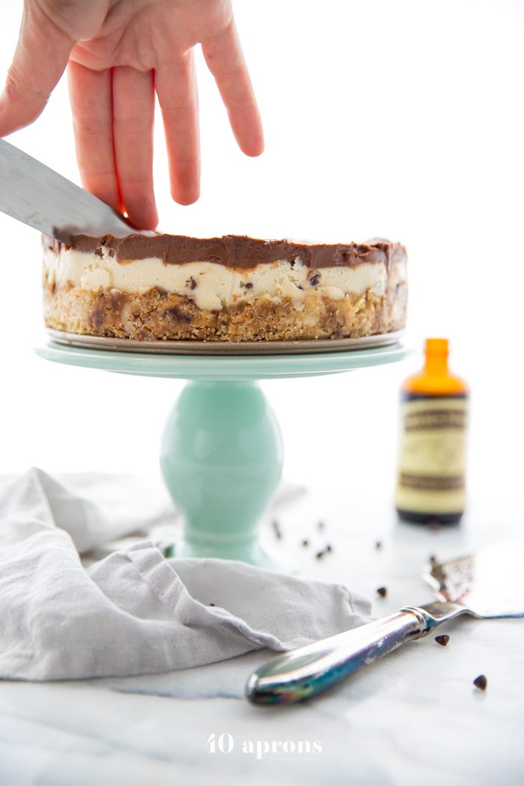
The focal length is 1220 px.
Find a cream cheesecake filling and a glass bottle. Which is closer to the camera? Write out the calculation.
Cream cheesecake filling: pixel (213, 278), depth ≈ 74.3 cm
Glass bottle: pixel (433, 441), depth ≈ 91.6 cm
Comparison: 74.3 < 91.6
Closer to the camera: cream cheesecake filling
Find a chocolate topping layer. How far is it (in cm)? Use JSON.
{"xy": [235, 250], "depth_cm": 73.6}
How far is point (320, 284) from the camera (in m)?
0.756
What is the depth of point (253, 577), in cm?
73.4
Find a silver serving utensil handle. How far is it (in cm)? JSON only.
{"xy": [342, 655], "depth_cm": 63.9}
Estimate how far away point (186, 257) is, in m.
0.740
